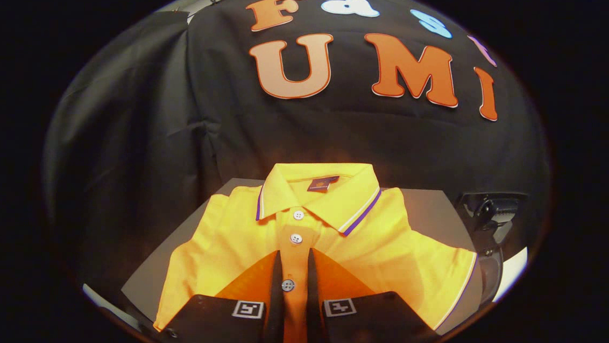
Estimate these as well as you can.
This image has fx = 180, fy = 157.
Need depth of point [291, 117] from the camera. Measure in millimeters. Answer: 655
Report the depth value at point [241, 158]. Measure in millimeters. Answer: 807
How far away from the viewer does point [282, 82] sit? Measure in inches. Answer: 23.0
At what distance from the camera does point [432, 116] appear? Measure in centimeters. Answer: 49.4
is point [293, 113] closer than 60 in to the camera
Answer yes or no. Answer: Yes
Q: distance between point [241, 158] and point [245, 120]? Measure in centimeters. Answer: 20.9
